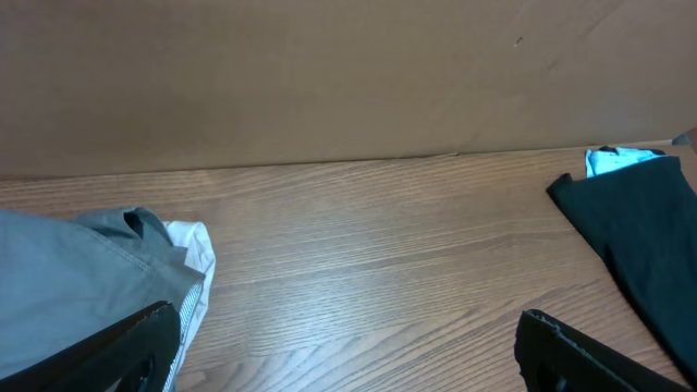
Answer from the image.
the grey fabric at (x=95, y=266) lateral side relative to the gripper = left
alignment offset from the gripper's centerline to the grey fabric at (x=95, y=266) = left 23.2 cm, down 12.5 cm
